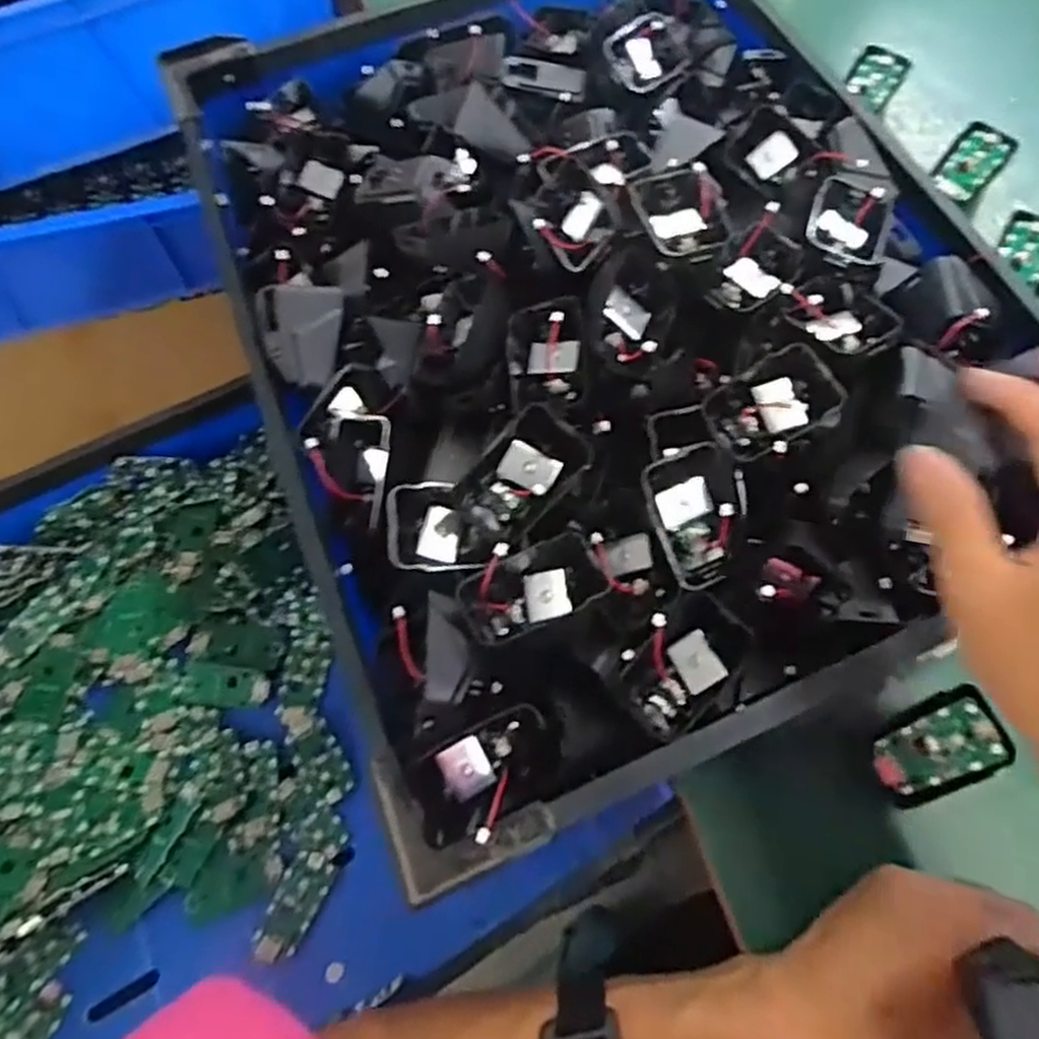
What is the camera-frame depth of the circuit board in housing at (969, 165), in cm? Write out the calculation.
Opposite edges: (999, 130), (944, 194)
Real size across the line of sight: about 6.7 cm
Size in pixels = sqrt((999 - 944)^2 + (194 - 130)^2) = 84 px
Focal length: about 790 px
Distance = focal length * real size / size in pixels = 790 * 6.7 / 84 = 63.0 cm
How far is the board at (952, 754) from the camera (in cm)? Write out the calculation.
Opposite edges: (879, 784), (998, 718)
Real size across the line of sight: about 7.0 cm
Size in pixels = sqrt((998 - 879)^2 + (784 - 718)^2) = 136 px
Distance = focal length * real size / size in pixels = 790 * 7.0 / 136 = 40.7 cm
